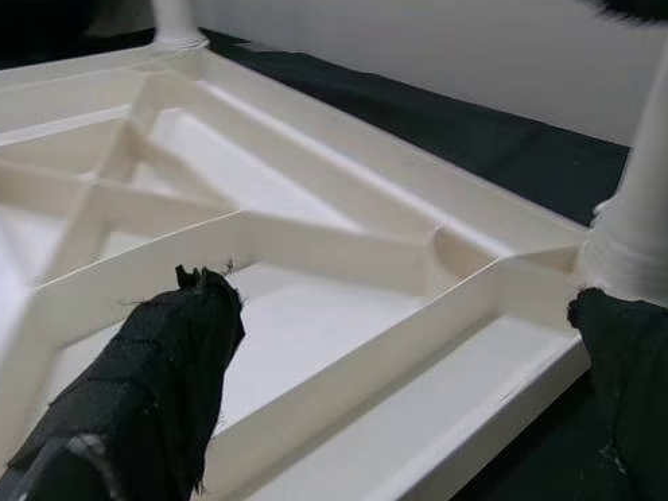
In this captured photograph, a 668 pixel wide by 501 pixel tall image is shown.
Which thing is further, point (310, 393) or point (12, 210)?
point (12, 210)

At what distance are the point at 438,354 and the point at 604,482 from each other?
132mm

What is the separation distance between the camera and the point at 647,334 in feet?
0.255

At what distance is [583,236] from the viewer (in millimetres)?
261

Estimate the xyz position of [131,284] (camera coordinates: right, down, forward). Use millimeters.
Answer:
(-90, 15, 250)

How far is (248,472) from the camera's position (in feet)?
0.604

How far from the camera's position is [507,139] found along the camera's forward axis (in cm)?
44.4

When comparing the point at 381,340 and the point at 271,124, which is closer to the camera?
the point at 381,340

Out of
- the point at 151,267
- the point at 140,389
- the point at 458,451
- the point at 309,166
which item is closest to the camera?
the point at 140,389

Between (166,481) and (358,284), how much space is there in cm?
19.9

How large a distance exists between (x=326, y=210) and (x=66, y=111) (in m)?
0.244

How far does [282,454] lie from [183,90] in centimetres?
35.1

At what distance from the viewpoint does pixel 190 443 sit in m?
0.080

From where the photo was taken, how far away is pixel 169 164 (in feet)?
1.196

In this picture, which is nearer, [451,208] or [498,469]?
[498,469]

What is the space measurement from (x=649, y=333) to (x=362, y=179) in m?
0.258

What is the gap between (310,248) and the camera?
281 millimetres

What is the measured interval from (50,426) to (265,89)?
42.5 cm

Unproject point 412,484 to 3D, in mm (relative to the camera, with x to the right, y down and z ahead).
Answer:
(25, 73, 174)

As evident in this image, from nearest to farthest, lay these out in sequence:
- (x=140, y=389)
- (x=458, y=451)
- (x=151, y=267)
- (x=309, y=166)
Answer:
(x=140, y=389)
(x=458, y=451)
(x=151, y=267)
(x=309, y=166)

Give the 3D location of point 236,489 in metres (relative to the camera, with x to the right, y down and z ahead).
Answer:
(-0.031, 0.077, 0.181)

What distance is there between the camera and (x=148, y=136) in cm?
39.5

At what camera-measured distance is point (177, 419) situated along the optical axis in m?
0.075
